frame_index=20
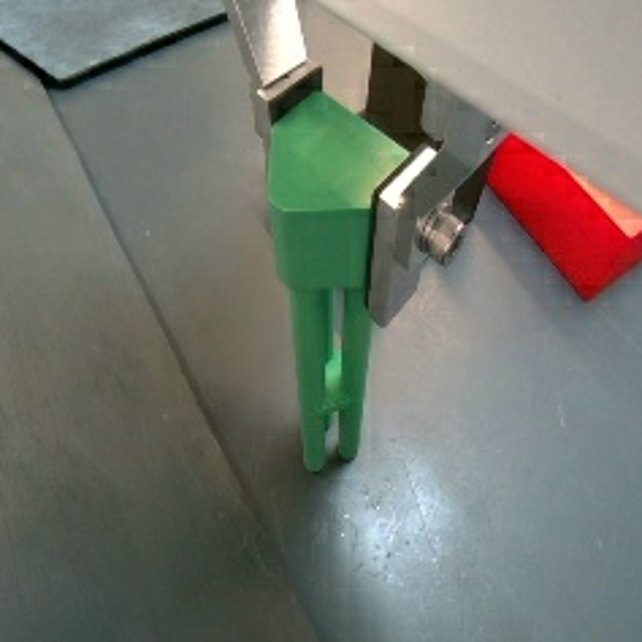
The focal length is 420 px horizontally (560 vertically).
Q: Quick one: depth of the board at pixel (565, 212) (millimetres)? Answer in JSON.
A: {"value_mm": 285}
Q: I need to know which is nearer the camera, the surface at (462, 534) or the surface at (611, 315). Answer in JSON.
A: {"value": "surface at (462, 534)"}
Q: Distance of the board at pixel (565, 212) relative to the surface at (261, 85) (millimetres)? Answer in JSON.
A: {"value_mm": 237}
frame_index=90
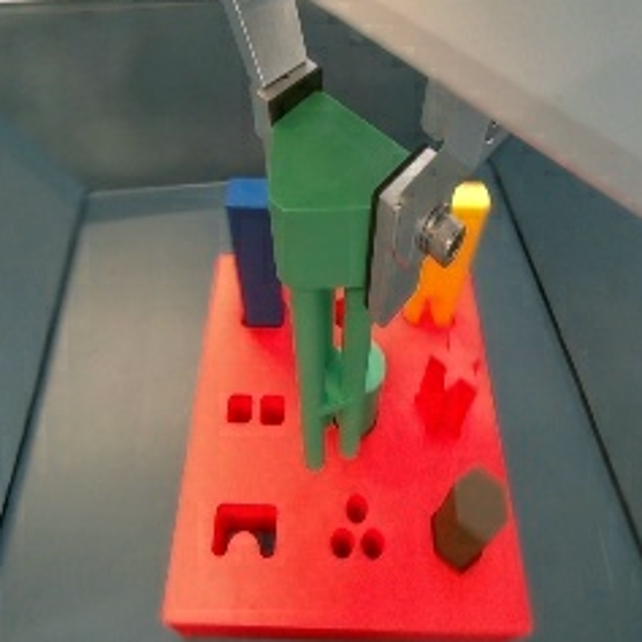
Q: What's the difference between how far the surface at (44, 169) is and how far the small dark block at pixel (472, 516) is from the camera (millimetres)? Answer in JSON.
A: {"value_mm": 224}
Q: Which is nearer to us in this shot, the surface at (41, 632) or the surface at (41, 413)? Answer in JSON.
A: {"value": "surface at (41, 632)"}
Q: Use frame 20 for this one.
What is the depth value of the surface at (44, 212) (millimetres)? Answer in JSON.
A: {"value_mm": 252}
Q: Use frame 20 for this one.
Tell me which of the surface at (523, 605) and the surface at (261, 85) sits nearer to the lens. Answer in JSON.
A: {"value": "surface at (261, 85)"}
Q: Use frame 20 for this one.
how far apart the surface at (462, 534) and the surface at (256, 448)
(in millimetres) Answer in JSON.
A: {"value_mm": 117}
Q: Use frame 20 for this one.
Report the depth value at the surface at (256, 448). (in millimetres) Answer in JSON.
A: {"value_mm": 238}
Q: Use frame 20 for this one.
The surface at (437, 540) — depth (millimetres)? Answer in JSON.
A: {"value_mm": 220}
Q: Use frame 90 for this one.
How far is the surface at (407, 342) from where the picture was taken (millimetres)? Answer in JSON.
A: {"value_mm": 349}
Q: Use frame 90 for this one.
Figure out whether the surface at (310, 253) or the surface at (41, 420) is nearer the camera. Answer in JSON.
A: {"value": "surface at (310, 253)"}
